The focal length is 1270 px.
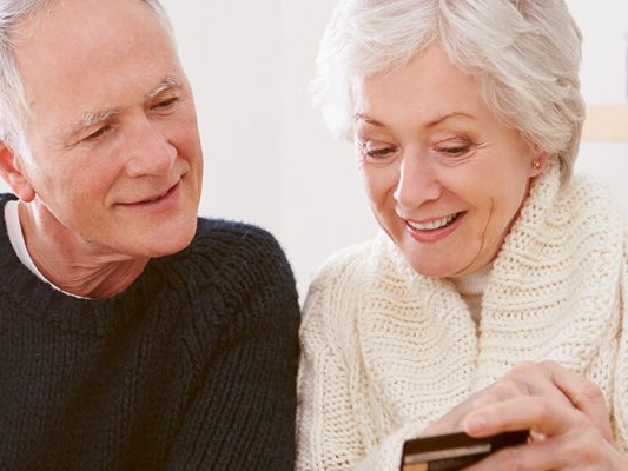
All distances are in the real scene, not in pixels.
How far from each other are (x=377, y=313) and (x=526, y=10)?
39 centimetres

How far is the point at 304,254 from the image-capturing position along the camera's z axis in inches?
168

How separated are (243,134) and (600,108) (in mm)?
1433

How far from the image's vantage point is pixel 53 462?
147 centimetres

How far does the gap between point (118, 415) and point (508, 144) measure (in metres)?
0.54

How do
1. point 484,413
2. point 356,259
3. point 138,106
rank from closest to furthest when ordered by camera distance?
point 484,413
point 138,106
point 356,259

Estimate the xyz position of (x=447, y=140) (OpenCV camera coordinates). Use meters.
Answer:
(0.14, -0.10, 1.38)

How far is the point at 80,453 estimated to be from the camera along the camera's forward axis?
1472 mm

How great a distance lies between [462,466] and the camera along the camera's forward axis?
1132 millimetres

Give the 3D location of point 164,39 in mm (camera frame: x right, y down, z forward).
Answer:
(-164, -214, 1378)

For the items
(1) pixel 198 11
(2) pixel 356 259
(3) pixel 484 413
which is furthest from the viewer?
(1) pixel 198 11

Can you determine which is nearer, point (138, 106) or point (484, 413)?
point (484, 413)

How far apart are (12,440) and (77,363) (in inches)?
4.5

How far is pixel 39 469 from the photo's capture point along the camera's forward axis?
146 cm

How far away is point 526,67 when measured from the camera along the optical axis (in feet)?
4.50

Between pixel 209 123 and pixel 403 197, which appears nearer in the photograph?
pixel 403 197

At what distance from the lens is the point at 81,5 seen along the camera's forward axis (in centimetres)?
133

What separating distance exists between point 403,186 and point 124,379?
15.5 inches

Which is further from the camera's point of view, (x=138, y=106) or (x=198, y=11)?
(x=198, y=11)

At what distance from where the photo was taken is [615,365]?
135 cm

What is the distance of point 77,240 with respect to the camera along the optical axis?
147 centimetres

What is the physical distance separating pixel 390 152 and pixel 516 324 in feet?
0.78

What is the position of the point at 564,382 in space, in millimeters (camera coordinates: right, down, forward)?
(249, 146, 1271)
